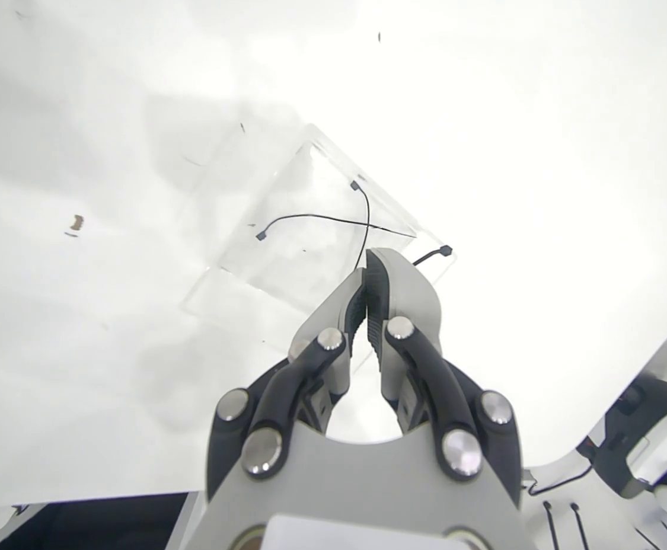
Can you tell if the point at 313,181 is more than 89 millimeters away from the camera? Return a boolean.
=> True
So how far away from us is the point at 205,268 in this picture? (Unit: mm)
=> 157
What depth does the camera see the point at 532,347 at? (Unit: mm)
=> 227
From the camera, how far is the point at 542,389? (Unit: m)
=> 0.257
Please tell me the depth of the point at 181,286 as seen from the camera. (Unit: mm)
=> 160
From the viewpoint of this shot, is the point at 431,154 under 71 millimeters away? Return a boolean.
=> False
